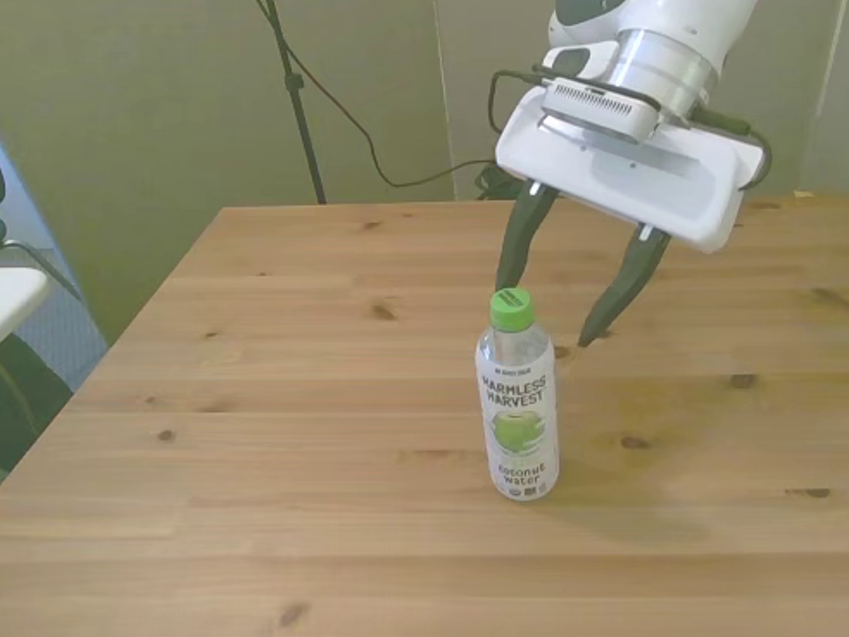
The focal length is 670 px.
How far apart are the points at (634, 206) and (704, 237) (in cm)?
5.6
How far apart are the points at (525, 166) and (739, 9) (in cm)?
19.7
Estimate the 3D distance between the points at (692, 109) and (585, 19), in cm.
12.6
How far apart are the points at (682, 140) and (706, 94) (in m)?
0.048
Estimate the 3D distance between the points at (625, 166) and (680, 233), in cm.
6.7
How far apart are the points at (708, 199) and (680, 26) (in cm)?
12.9
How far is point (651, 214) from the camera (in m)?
0.479
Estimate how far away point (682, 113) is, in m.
0.490
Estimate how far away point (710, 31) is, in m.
0.490
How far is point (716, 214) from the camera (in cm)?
45.7
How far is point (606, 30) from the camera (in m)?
0.550
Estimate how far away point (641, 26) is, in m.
0.495
